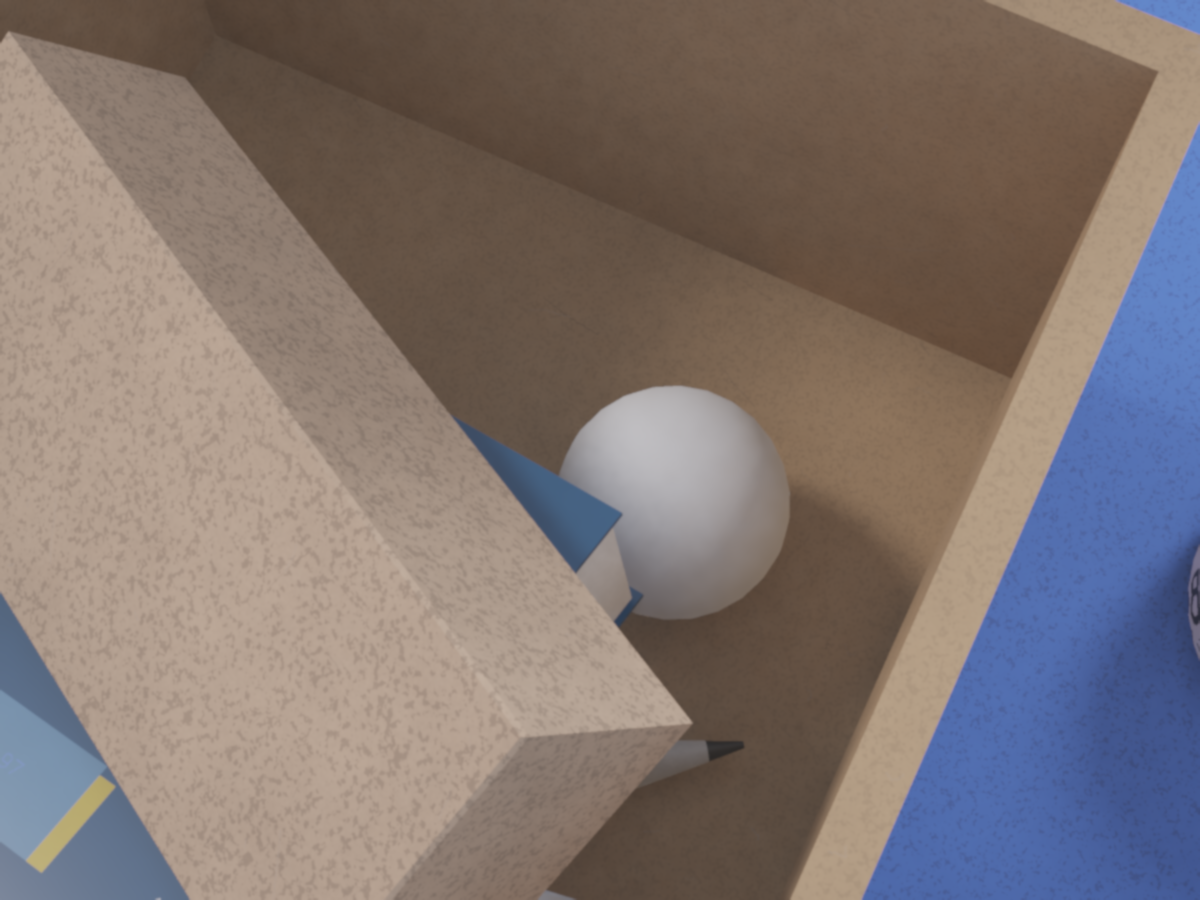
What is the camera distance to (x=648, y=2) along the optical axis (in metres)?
0.483

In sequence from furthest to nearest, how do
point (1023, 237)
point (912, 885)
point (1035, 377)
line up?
point (912, 885)
point (1023, 237)
point (1035, 377)

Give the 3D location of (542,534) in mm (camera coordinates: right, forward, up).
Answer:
(-11, 412, -16)

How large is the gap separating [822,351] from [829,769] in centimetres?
11.1

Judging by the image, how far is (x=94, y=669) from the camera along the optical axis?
41.2 centimetres

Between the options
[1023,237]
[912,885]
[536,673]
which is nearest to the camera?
[536,673]

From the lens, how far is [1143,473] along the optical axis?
0.570m

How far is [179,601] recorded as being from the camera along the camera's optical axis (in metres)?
0.400

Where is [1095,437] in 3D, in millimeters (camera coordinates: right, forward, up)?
(130, 573, 3)

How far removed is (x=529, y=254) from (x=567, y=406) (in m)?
0.045

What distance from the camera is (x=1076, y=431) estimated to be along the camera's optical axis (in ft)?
1.882

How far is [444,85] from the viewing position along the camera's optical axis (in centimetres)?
57.1

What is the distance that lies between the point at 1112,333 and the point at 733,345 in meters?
0.101

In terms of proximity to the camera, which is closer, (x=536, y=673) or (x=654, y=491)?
(x=536, y=673)

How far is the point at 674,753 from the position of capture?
1.744 ft

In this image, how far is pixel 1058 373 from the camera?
0.398 meters

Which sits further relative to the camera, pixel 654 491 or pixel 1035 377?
pixel 654 491

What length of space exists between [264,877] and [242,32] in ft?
0.952

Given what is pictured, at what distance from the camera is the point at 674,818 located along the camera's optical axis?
0.539m

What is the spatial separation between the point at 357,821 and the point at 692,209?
24.4cm

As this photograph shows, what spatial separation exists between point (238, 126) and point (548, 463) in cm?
13.0

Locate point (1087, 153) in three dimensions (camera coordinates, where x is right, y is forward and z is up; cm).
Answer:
(10.1, 45.6, 6.2)
